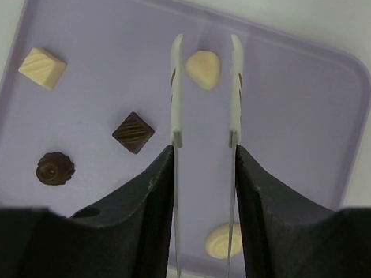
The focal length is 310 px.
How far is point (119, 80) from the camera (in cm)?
26.7
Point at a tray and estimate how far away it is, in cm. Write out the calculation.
Location: (312, 127)
Edges: (3, 78), (346, 187)
Size in pixels = √((346 − 3)² + (187 − 78)²) = 360 px
Real size ≈ 31.5 cm
Distance from the camera = focal length × real size ÷ size in pixels = 310 × 31.5 ÷ 360 = 27.1 cm
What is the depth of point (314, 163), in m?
0.28
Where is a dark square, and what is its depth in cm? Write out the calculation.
Location: (133, 133)
Edges: (122, 145), (144, 121)
Size in pixels = √((144 − 122)² + (145 − 121)²) = 33 px
Real size ≈ 2.6 cm
Distance from the camera = focal length × real size ÷ size in pixels = 310 × 2.6 ÷ 33 = 24.4 cm
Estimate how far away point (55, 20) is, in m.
0.26
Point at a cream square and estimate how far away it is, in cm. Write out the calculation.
Location: (42, 68)
Edges: (33, 82), (51, 54)
Size in pixels = √((51 − 33)² + (82 − 54)²) = 33 px
Real size ≈ 2.6 cm
Distance from the camera = focal length × real size ÷ size in pixels = 310 × 2.6 ÷ 33 = 24.4 cm
